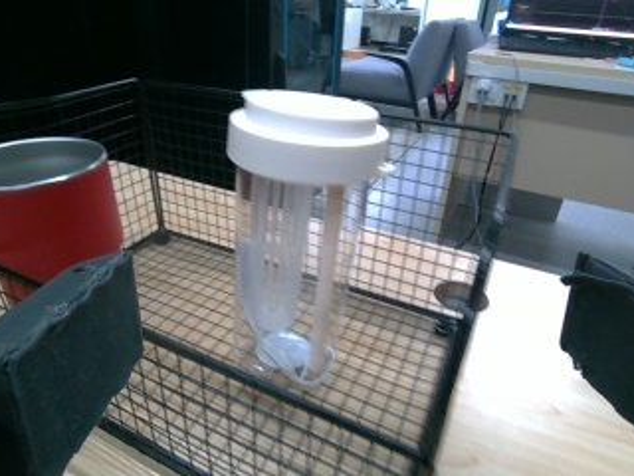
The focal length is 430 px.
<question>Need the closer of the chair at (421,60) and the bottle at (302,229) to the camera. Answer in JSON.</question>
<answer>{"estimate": "bottle"}</answer>
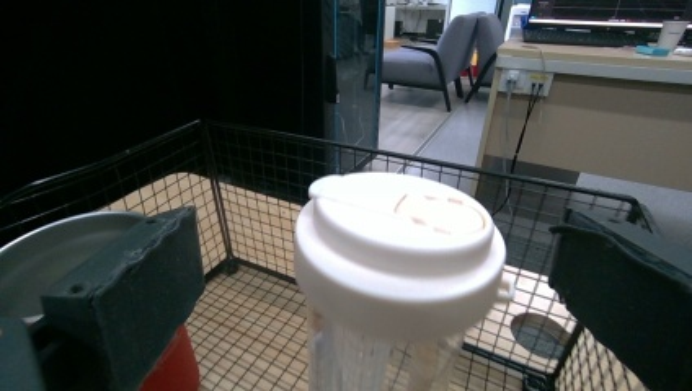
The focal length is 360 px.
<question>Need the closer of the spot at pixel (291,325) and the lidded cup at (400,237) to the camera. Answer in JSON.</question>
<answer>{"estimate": "lidded cup at (400,237)"}</answer>
